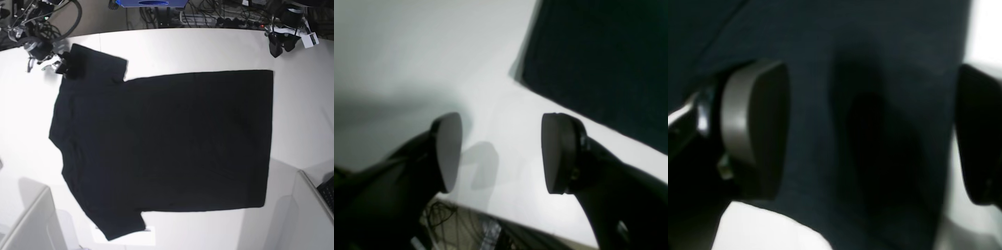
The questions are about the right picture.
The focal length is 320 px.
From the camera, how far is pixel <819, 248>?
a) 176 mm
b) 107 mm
a
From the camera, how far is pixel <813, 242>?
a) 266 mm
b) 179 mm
b
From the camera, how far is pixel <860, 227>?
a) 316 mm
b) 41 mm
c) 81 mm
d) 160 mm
d
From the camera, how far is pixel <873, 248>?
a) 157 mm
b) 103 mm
a
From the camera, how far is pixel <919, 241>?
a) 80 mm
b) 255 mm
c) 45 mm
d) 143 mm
d
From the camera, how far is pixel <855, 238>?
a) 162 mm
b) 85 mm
a
